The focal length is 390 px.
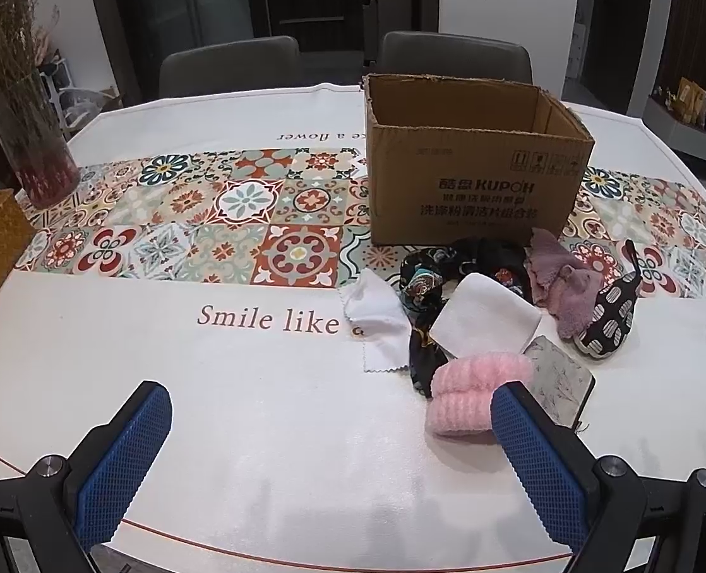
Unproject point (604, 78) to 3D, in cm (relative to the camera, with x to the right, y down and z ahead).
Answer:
(226.9, -180.5, 254.5)

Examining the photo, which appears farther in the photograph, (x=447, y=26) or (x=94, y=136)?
(x=447, y=26)

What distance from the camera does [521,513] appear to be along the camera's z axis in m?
0.250

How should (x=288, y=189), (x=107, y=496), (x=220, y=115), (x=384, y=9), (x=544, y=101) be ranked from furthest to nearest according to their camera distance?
(x=384, y=9)
(x=220, y=115)
(x=288, y=189)
(x=544, y=101)
(x=107, y=496)

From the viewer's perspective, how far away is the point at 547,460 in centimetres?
7.7

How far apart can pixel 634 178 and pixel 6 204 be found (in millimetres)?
1072

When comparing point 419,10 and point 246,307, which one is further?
point 419,10

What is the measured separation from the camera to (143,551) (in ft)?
0.746

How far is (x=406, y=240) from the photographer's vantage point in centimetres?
43.4

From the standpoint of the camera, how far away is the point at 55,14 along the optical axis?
3.807ft

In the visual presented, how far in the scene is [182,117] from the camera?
0.744 metres

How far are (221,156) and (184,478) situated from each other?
0.508 meters

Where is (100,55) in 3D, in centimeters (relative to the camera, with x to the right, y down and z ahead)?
(-127.0, -117.5, 140.0)

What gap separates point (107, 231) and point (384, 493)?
0.508 m

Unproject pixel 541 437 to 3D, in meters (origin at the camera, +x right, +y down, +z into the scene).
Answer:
(0.046, 0.037, 0.082)

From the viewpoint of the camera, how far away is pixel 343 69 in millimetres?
2816

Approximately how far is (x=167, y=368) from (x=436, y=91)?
44.0cm

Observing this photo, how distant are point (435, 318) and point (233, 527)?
251 millimetres

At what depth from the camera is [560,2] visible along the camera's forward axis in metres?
1.107

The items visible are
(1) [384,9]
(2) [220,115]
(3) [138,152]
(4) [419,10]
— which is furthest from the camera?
(1) [384,9]

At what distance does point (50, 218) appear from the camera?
52.6 cm

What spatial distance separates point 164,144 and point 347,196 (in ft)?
1.364

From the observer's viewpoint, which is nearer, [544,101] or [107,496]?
[107,496]
